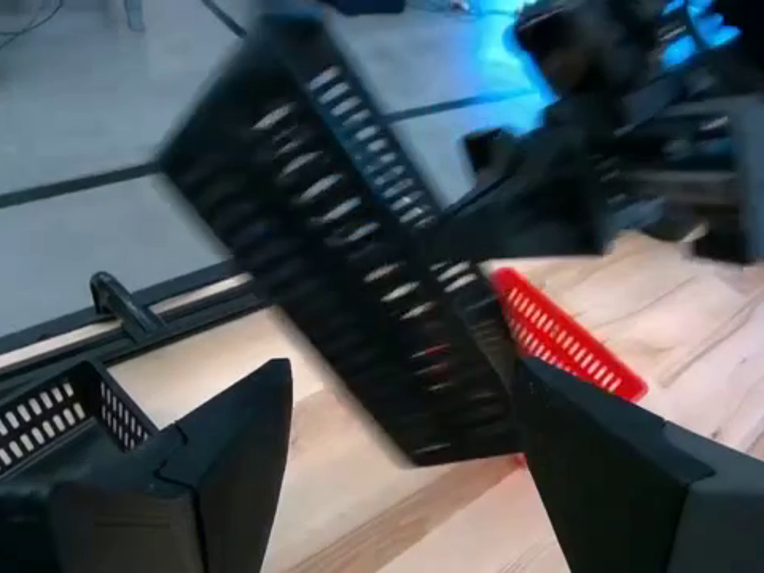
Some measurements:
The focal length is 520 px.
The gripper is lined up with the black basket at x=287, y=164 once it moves 0.029 metres left and 0.040 metres up.
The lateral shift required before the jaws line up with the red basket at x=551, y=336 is 0.160 metres right.
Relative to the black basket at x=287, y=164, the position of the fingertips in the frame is lower.
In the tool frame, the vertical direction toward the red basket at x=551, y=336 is down.
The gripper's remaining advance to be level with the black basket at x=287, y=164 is 0.050 metres.
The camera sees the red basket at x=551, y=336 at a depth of 0.445 metres.
